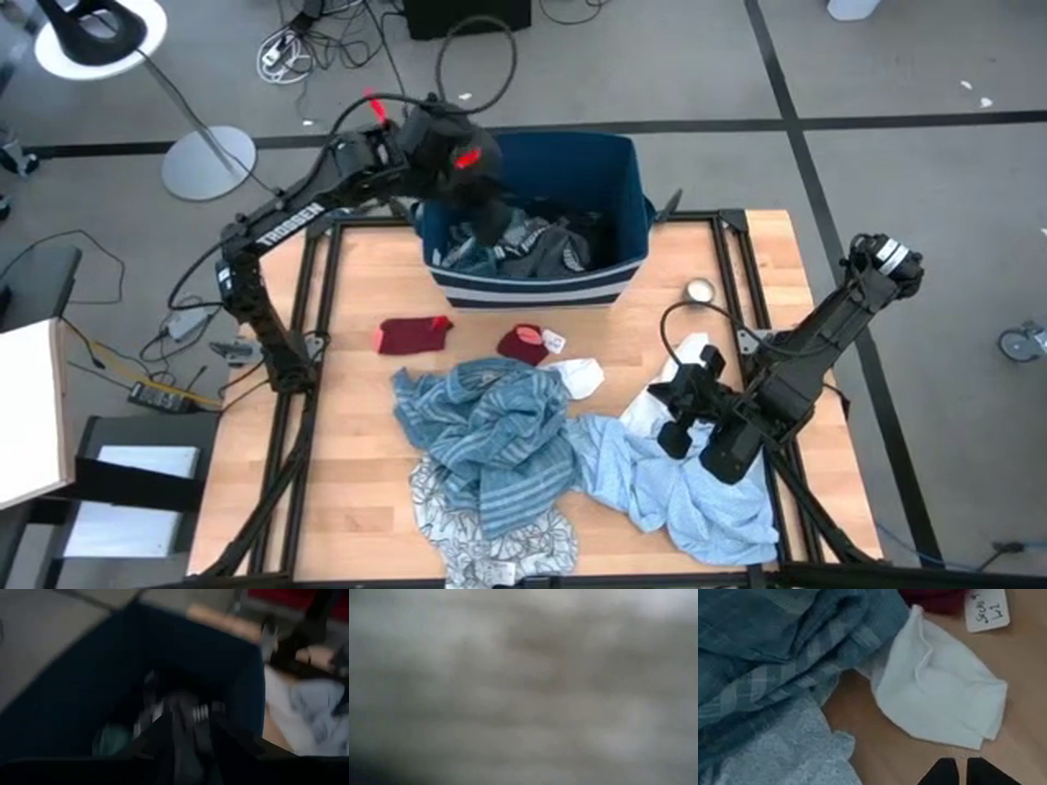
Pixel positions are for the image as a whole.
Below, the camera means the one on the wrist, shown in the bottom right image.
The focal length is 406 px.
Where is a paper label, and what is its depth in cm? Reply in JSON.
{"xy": [987, 606], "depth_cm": 34.5}
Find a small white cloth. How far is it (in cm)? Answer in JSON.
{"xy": [939, 689], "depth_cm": 29.8}
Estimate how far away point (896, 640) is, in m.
0.28
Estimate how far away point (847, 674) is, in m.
0.32
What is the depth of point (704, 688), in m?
0.23
